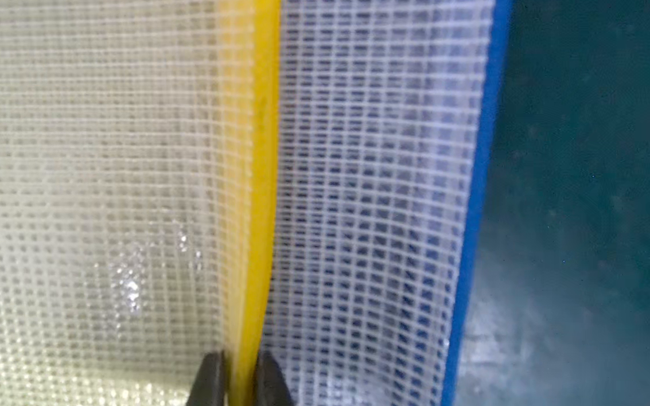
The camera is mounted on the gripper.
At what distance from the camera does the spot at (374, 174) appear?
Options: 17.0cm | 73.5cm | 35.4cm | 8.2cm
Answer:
8.2cm
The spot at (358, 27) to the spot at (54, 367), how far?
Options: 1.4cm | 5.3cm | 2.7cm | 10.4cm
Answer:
10.4cm
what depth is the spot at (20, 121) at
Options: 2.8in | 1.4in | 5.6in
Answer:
2.8in
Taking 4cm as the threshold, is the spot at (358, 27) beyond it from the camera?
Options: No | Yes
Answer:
Yes
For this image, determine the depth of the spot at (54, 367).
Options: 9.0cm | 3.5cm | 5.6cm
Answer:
9.0cm
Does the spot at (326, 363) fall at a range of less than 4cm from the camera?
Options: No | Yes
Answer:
No
